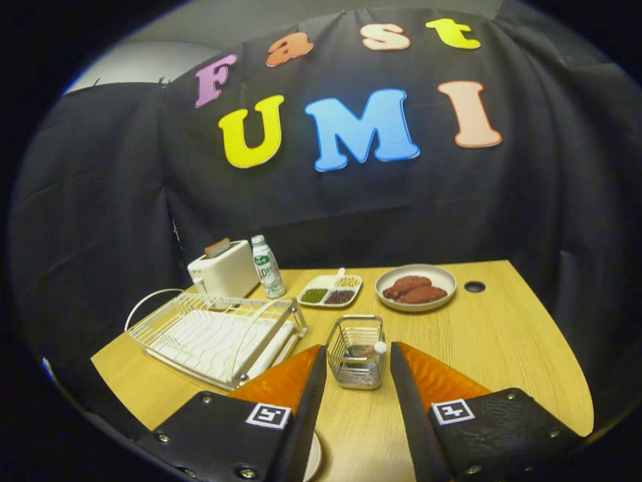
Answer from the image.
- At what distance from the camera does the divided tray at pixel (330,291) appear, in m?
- 0.614 metres
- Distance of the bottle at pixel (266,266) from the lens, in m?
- 0.633 metres
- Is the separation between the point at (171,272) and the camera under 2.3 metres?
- yes
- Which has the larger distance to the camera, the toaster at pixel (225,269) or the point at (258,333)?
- the toaster at pixel (225,269)
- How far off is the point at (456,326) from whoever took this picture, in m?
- 0.384 metres
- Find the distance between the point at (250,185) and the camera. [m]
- 0.874 metres
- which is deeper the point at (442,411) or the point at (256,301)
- the point at (256,301)
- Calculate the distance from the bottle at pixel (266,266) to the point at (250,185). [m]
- 0.420 metres
